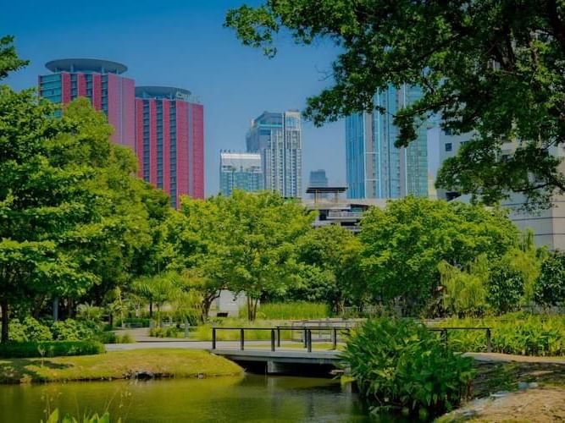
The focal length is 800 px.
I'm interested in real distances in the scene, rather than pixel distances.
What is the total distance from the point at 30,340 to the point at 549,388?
19230 mm

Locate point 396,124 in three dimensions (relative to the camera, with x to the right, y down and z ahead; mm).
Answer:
(2380, -1821, 16672)

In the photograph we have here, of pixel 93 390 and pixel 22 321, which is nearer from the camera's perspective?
pixel 93 390

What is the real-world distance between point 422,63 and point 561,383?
21.5ft

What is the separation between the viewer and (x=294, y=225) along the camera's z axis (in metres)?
43.4

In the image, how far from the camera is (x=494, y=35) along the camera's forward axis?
44.4ft

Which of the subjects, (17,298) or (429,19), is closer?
(429,19)

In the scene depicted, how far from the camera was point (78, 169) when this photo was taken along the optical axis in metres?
24.3

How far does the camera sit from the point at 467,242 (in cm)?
4819

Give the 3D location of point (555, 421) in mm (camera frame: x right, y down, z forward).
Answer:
(4309, 3326, 12562)

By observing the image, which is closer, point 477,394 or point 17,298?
point 477,394

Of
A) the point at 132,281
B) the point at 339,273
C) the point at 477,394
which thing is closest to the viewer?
the point at 477,394

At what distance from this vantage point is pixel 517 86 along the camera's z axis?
13.0 m

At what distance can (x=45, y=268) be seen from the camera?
2238 cm

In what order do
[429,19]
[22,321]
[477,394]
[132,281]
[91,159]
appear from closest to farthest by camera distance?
1. [429,19]
2. [477,394]
3. [22,321]
4. [91,159]
5. [132,281]

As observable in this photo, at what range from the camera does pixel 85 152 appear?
112ft

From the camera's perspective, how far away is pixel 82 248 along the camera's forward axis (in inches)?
1058

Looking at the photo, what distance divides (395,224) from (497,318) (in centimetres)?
1921

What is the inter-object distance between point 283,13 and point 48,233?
1303 cm

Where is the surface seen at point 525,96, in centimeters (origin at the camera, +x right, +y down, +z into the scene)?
(393, -187, 1284)

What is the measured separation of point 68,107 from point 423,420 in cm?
2598

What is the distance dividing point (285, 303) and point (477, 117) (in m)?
36.3

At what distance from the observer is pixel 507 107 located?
13.1 meters
